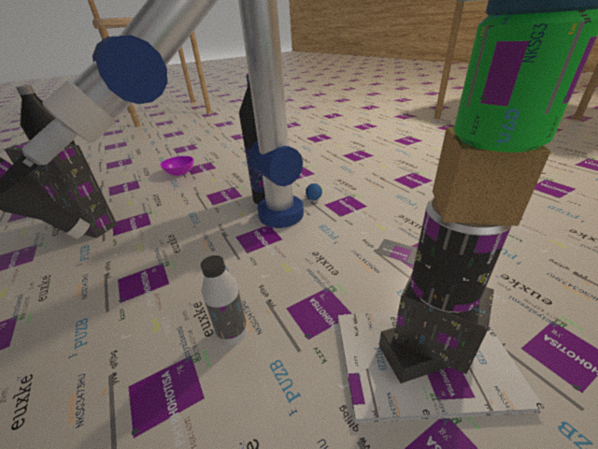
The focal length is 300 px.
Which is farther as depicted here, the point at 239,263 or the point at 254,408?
the point at 239,263

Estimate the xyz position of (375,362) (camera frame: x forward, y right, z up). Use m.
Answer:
(0.401, 0.103, -0.187)

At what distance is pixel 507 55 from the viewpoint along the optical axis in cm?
18.6

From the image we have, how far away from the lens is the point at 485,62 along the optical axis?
199 mm

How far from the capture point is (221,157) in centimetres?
110.0

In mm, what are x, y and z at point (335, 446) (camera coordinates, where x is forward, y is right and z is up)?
(334, 42, -250)

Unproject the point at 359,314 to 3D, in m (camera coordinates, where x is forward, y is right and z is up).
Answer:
(0.467, 0.095, -0.142)

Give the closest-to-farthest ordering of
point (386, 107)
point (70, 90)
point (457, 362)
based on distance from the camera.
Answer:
point (457, 362), point (70, 90), point (386, 107)

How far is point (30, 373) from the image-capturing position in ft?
1.41

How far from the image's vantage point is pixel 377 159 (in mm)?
1002

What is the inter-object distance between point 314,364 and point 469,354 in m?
0.20

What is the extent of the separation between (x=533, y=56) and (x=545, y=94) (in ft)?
0.09

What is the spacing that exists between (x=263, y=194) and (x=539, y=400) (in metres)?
0.63

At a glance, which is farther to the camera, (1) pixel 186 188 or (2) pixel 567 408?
(1) pixel 186 188

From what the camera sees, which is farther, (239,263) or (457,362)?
(239,263)

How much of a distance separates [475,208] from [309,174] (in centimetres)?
70.7

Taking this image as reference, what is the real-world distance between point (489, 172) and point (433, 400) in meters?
0.28

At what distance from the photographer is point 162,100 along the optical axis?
2.09 metres

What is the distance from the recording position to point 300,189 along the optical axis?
0.85 m

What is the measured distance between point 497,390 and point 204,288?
38.9 cm

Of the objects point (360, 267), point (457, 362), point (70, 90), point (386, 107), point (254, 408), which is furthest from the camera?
point (386, 107)

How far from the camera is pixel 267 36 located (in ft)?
1.65

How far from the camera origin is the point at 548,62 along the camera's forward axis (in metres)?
0.18
